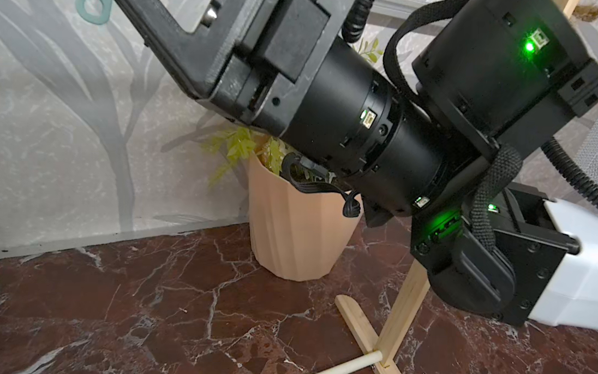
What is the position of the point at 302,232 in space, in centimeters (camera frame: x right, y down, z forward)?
(0.7, 6.2, 52.2)

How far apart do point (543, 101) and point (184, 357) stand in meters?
0.453

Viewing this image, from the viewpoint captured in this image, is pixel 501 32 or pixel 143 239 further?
pixel 143 239

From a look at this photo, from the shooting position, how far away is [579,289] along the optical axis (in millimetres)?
190

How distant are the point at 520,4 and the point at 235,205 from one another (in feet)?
2.005

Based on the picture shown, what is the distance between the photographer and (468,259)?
0.180m

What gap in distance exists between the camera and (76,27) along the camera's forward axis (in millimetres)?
477

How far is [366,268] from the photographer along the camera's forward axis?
65.5 centimetres

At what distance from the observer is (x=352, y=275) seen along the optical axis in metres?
0.634

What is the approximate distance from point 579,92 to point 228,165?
1.855 ft

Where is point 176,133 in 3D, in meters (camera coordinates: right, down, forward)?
(-0.192, -0.078, 0.601)

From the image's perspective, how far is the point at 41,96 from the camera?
0.497 m

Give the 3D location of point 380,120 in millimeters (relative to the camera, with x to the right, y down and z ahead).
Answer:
(40, -30, 178)

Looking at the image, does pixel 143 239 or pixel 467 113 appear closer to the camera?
pixel 467 113

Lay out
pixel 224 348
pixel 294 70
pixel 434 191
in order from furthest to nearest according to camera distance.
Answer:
1. pixel 224 348
2. pixel 434 191
3. pixel 294 70

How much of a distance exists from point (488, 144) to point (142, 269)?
521 mm

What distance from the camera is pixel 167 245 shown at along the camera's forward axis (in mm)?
608

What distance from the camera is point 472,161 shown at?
0.612 feet

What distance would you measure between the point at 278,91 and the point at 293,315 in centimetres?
45.4

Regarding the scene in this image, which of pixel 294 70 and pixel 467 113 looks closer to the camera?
pixel 294 70

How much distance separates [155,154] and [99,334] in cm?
26.1

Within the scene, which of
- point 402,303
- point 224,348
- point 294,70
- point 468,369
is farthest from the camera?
point 468,369

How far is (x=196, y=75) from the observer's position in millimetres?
140
